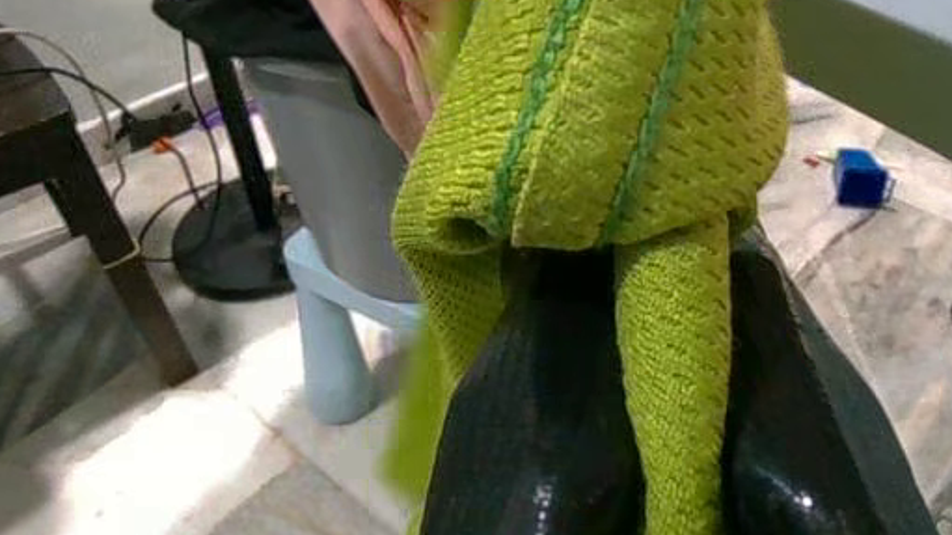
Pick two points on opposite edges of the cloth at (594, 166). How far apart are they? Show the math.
Actual size ≈ 3.1 cm
Edges: (420, 147), (761, 185)
Size in the image = sqrt((761 - 420)^2 + (185 - 147)^2) = 343 px
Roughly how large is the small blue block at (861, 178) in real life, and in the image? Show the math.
Actual size ≈ 9.3 cm
Edges: (833, 178), (889, 178)
Size in the image = 889 - 833 = 56 px
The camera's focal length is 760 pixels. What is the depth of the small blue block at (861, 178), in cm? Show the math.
Distance = focal length * actual size / size in the image = 760 * 9.3 / 56 = 126.2 cm
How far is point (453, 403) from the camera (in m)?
0.063
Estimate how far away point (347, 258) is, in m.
0.766
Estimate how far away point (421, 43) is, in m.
0.534
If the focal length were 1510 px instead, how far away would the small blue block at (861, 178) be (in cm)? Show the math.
Distance = focal length * actual size / size in the image = 1510 * 9.3 / 56 = 250.8 cm
